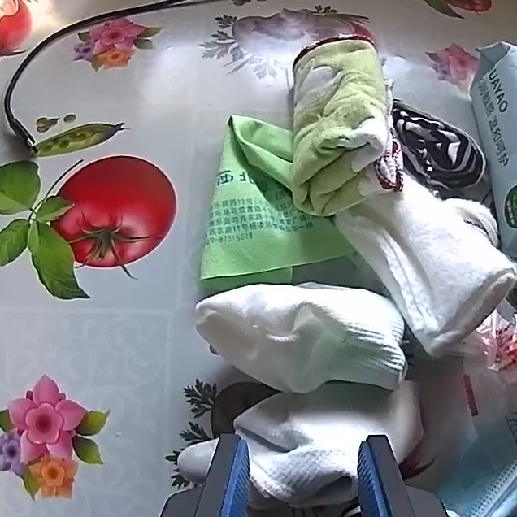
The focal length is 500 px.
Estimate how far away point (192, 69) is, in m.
0.283
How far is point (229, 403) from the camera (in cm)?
22.9
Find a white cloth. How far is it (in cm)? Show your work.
Pixel: (294, 337)
Edges: (300, 285), (300, 392)
Apparent size = 392 - 285 = 107 px
Physical size: about 4.1 cm
Distance = focal length * physical size / apparent size = 500 * 4.1 / 107 = 19.2 cm
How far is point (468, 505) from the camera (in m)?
0.208
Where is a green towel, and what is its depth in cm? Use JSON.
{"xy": [340, 88], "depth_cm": 22.6}
